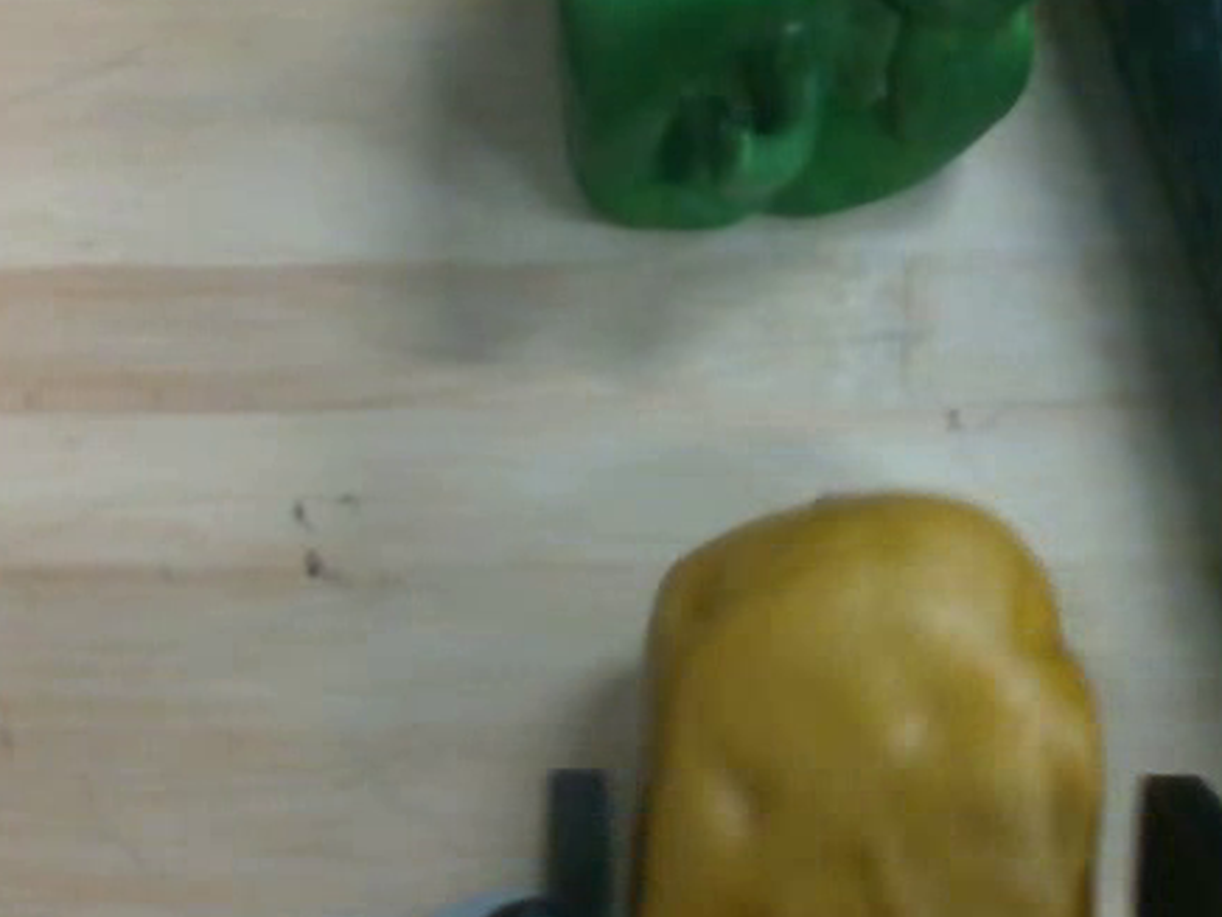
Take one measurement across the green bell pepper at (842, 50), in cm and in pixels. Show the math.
Actual size ≈ 6.0 cm
Opposite edges: (561, 50), (1032, 50)
Apparent size = 1032 - 561 = 471 px
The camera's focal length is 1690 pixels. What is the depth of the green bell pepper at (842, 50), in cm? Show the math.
Depth = focal length * actual size / apparent size = 1690 * 6.0 / 471 = 21.5 cm
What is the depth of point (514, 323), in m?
0.25
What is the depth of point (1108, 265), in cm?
24.5
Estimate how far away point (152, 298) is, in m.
0.26
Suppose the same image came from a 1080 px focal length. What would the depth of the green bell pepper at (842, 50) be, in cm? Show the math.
Depth = focal length * actual size / apparent size = 1080 * 6.0 / 471 = 13.8 cm
